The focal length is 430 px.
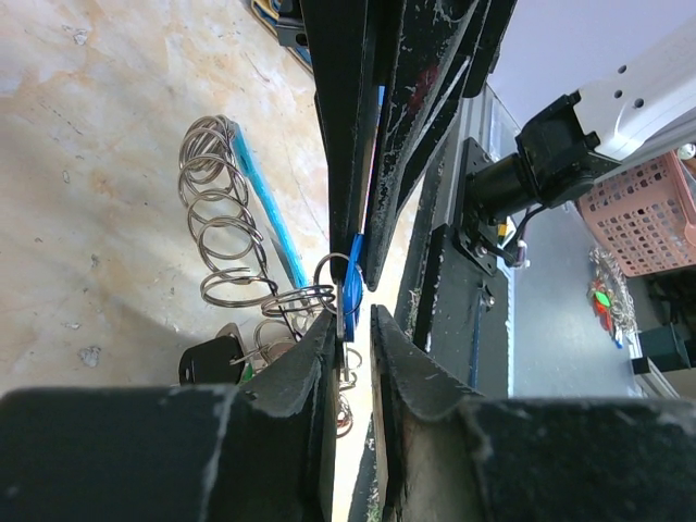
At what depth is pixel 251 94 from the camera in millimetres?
305

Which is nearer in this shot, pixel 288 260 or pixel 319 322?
pixel 319 322

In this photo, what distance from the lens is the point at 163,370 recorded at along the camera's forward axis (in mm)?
198

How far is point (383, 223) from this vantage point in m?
0.12

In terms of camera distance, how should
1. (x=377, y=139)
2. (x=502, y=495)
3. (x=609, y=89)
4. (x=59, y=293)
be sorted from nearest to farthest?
(x=502, y=495) → (x=377, y=139) → (x=59, y=293) → (x=609, y=89)

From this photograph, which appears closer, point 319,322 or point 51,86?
point 319,322

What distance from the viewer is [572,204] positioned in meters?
0.81

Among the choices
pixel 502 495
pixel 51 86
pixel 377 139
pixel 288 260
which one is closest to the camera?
pixel 502 495

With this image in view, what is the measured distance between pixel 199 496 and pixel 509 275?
508mm

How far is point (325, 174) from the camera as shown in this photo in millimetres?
333

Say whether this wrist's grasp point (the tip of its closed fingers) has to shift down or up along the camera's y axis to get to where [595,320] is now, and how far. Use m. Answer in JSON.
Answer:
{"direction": "down", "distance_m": 0.074}

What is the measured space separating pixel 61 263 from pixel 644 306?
5457 mm

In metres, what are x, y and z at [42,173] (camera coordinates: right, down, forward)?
(-0.141, -0.040, 0.190)

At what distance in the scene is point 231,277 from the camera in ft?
0.79

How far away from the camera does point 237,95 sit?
294 mm

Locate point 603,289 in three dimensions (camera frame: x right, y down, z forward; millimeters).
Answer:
(431, 48, 727)

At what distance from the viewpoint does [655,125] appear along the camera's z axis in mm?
365

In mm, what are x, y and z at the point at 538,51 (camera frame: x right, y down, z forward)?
(288, -327, 654)

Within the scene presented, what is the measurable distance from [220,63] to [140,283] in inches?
6.79

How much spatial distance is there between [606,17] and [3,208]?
2.420 feet

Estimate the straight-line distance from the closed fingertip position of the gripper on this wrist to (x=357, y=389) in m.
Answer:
0.15

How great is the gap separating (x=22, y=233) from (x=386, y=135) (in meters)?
0.17

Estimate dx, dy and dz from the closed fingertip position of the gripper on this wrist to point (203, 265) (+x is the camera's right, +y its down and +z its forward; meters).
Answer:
(-0.083, -0.017, 0.082)

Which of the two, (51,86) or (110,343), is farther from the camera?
(51,86)

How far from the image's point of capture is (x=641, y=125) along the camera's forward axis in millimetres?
364

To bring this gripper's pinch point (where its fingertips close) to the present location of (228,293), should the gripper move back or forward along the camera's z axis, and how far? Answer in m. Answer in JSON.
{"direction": "forward", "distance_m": 0.088}

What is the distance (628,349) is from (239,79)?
77.5cm
